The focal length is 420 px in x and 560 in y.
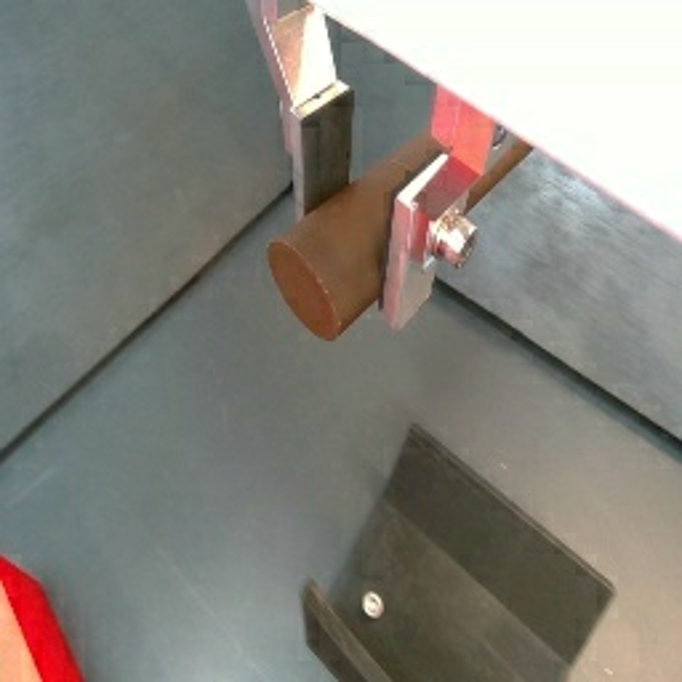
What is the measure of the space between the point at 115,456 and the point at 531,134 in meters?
0.286

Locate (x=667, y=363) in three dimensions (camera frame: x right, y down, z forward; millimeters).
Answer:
(231, 10, 286)

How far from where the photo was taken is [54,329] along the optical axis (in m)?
0.287

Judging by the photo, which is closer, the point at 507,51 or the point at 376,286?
the point at 507,51

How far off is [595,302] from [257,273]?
0.872ft

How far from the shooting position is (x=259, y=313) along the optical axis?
1.117ft

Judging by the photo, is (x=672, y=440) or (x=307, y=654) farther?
(x=672, y=440)

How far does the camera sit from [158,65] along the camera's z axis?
332mm

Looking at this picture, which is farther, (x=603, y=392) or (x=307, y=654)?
(x=603, y=392)

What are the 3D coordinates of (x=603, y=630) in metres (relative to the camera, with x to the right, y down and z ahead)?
(0.152, 0.121, 0.233)

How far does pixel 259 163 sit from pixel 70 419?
0.225m

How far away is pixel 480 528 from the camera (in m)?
0.235

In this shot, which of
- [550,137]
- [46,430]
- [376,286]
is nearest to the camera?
[550,137]

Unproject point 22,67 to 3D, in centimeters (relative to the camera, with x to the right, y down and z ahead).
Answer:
(-20.9, -13.9, 27.9)

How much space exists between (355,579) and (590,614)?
0.122 m

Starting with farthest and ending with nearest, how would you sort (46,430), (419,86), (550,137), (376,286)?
(419,86), (46,430), (376,286), (550,137)

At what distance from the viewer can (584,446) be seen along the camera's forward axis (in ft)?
0.945

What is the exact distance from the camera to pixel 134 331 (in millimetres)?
327

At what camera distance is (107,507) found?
261 millimetres

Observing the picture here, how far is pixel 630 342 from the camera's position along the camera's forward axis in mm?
294

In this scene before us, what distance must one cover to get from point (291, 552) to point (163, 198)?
0.752 feet

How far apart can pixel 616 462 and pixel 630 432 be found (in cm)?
2.4

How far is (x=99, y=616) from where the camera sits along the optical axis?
0.757ft
